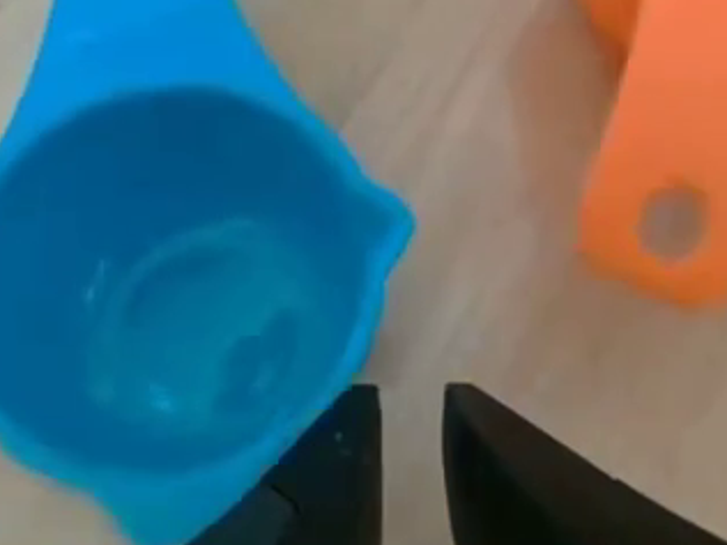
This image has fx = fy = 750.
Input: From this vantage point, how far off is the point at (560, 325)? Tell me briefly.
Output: The depth is 15.8 cm.
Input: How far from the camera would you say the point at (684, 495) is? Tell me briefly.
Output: Looks like 14.4 cm.
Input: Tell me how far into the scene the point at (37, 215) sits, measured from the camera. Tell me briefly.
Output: I'd estimate 13.7 cm.
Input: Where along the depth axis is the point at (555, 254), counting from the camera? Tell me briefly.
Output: Depth: 16.4 cm.
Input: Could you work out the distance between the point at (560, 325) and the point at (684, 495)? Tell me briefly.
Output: Estimated: 4.1 cm.
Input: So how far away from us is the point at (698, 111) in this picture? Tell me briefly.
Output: Roughly 13.1 cm from the viewpoint.
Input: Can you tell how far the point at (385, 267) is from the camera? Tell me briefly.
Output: Depth: 12.7 cm.
